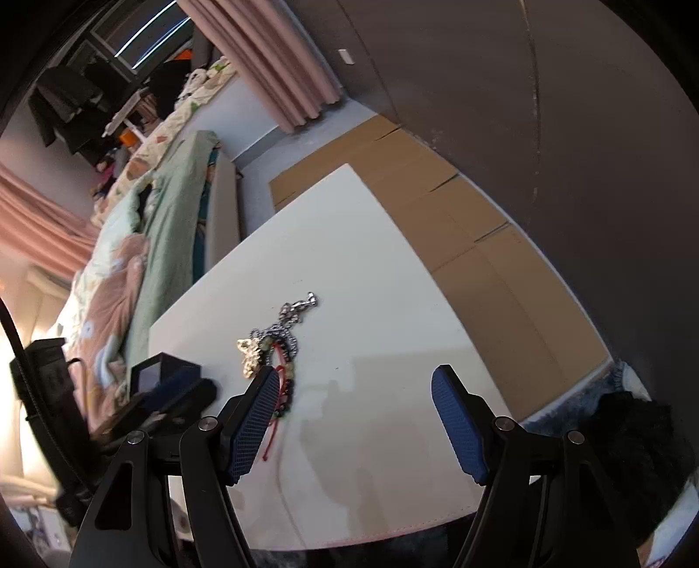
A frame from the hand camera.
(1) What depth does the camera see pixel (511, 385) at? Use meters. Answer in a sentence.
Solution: The distance between the lens and pixel (511, 385) is 0.500m.
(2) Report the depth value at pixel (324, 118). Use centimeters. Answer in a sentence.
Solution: In camera coordinates, pixel (324, 118) has a depth of 136.4cm.
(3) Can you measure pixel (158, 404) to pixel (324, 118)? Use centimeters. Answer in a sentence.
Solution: distance from pixel (158, 404) to pixel (324, 118) is roughly 169.0cm
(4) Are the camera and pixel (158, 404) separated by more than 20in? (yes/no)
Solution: no
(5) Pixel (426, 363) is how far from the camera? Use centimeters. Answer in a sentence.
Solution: The camera is separated from pixel (426, 363) by 17.8cm.
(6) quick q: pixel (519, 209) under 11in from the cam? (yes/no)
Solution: no
